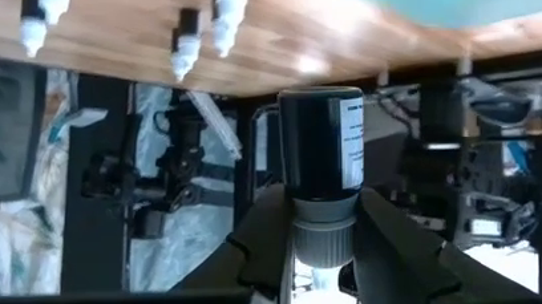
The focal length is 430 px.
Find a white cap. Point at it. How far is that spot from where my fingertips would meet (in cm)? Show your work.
Where the fingertips would meet: at (332, 210), depth ≈ 11.0 cm
White cap: at (33, 27), depth ≈ 31.1 cm
Ahead = object depth − fingertip depth = 31.1 − 11.0 = 20.1 cm
Right of the fingertips ≈ -19.9 cm
Down from the fingertips ≈ -9.8 cm
Straight-line distance = √(ahead² + right² + down²) = √(20.1² + (-19.9)² + (-9.8)²) = 29.9 cm
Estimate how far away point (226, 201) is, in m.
1.008
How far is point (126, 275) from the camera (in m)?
2.251
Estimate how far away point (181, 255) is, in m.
2.386
